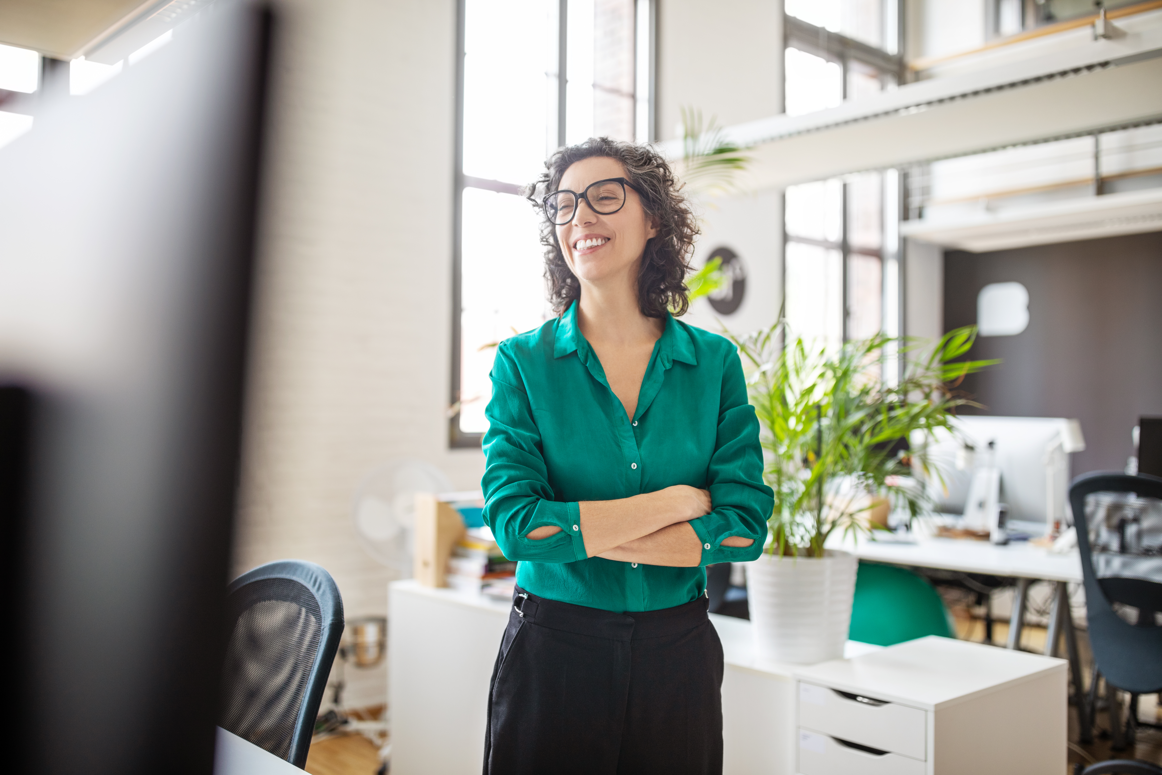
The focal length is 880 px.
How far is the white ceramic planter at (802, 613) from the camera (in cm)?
207.6
